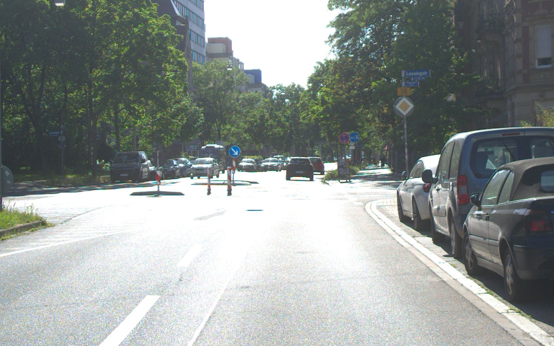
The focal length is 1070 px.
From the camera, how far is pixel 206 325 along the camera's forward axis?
9684 mm

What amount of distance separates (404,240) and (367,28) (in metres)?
52.8

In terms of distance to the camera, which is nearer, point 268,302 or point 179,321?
point 179,321

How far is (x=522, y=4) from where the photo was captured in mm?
52423

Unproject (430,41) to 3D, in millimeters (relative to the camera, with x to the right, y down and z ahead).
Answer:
(8873, -7580, 62049)

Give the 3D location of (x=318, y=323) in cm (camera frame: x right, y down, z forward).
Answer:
(38, 137, 984)

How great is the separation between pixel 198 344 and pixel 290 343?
0.76 m

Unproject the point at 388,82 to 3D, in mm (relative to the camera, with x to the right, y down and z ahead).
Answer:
(6696, -5392, 64390)

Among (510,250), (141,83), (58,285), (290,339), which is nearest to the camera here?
(290,339)

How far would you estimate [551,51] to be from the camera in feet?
166

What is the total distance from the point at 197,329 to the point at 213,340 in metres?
0.50

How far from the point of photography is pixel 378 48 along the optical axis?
246ft

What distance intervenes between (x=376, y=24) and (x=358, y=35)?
431 centimetres

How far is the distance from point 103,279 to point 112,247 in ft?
14.1

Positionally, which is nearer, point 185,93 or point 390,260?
point 390,260

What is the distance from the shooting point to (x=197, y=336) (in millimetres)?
9194

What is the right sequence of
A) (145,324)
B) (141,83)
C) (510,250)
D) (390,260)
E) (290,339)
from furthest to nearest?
(141,83)
(390,260)
(510,250)
(145,324)
(290,339)

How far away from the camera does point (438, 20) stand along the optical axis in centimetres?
6258

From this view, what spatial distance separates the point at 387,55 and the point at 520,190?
206ft

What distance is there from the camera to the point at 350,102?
72389 millimetres

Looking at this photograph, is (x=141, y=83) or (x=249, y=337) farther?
(x=141, y=83)

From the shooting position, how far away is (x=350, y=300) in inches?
448

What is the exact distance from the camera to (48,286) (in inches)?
477
